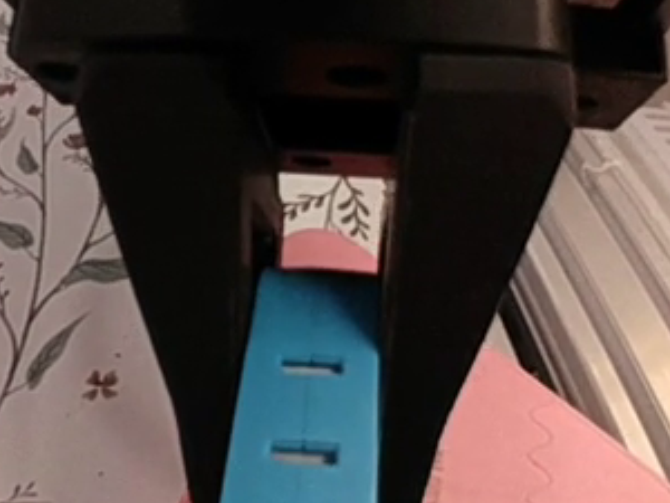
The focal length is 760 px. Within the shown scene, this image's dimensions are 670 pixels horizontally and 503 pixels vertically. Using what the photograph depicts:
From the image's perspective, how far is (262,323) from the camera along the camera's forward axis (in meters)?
0.10

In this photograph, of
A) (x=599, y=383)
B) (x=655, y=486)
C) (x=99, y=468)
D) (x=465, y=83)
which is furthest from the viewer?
(x=599, y=383)

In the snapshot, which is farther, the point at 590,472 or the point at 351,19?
the point at 590,472

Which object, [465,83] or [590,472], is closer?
[465,83]

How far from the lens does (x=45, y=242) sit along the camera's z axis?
0.796ft

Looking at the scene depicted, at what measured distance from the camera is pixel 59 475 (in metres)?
0.18

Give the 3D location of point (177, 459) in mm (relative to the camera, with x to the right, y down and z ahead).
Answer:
(-40, 54, 190)

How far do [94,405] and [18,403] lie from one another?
0.071 ft

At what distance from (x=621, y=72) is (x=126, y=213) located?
7.3 centimetres

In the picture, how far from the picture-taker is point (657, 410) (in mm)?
220

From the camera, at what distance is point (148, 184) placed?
0.09 metres

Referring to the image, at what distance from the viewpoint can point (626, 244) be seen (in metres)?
0.28

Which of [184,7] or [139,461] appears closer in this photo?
[184,7]

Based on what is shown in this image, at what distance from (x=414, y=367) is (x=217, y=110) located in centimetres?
4.0

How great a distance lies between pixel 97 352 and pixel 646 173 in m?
0.24

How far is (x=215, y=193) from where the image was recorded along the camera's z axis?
91 millimetres

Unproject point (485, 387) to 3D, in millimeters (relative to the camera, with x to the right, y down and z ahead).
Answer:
(37, 33, 181)

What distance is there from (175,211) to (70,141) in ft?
0.71

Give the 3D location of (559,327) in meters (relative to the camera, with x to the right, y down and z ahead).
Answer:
(0.074, 0.025, 0.243)

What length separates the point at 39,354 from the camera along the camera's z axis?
0.21 meters

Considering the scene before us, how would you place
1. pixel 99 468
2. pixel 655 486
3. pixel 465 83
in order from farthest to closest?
pixel 99 468
pixel 655 486
pixel 465 83

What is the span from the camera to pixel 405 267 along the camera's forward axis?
0.09m

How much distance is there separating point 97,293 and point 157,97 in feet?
0.51
